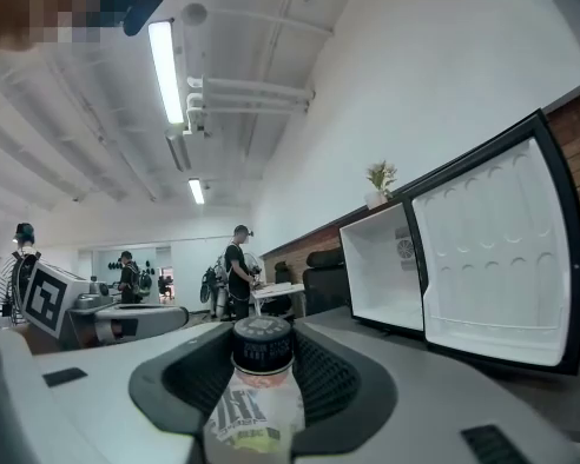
Where in the image do you see the fridge, and how far from the camera (in feet)?
(391, 266), 2.8 feet

Give the depth of the surface at (379, 192) relative to the camera. [feet]
2.7

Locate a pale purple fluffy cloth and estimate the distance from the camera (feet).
not in this picture

Depth to the surface at (298, 136), please. [feet]
7.4

